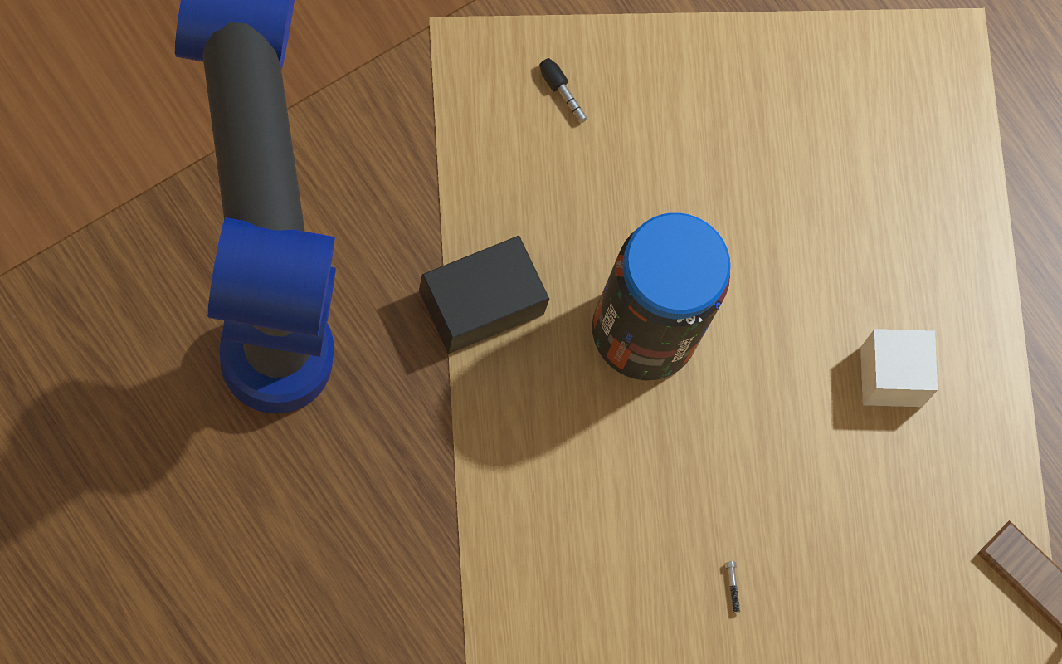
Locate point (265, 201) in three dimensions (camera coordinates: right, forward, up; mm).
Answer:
(-146, 1492, 72)

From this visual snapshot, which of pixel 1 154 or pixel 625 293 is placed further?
pixel 1 154

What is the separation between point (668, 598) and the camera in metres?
1.772

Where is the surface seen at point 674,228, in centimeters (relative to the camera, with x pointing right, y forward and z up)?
(9.0, 169.2, 6.5)

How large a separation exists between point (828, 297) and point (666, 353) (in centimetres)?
15.5

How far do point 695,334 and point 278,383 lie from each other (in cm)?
27.2

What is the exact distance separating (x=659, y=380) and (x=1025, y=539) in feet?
0.871

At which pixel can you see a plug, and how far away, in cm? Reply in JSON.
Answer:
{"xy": [559, 85], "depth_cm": 186.1}

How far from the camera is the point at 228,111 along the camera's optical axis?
4.992ft

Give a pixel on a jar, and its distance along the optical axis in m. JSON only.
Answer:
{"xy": [661, 295], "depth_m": 1.678}

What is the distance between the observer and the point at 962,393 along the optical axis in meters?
1.836

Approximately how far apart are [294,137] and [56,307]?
7.85 inches

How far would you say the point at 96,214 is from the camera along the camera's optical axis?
9.120 feet

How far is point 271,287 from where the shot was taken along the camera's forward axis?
1.467 metres

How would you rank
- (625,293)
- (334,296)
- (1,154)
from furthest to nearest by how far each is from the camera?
(1,154)
(334,296)
(625,293)

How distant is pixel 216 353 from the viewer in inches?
70.45

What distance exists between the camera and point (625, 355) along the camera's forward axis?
1772 mm

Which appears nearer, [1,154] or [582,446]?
[582,446]

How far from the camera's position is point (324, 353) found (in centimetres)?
176.1
